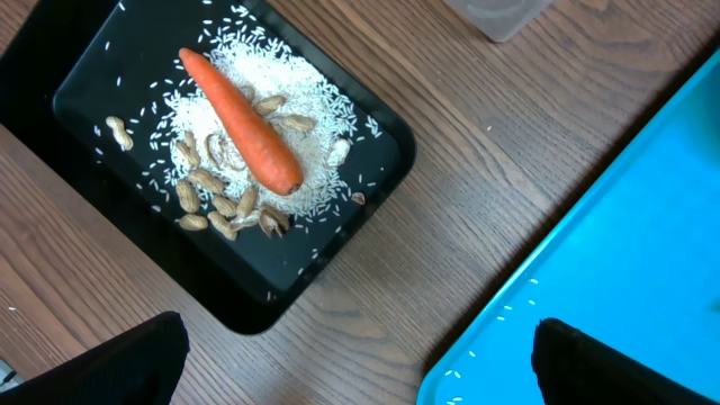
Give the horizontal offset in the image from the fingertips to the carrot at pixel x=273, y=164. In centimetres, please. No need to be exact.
Probably 6 centimetres left.
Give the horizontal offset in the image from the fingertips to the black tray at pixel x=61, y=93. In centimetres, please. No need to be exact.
Probably 24 centimetres left.
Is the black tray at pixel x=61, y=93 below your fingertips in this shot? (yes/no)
No.
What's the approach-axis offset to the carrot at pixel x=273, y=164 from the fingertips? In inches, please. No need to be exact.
Around 6 inches forward.
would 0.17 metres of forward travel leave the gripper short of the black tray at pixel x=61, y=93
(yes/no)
Yes.
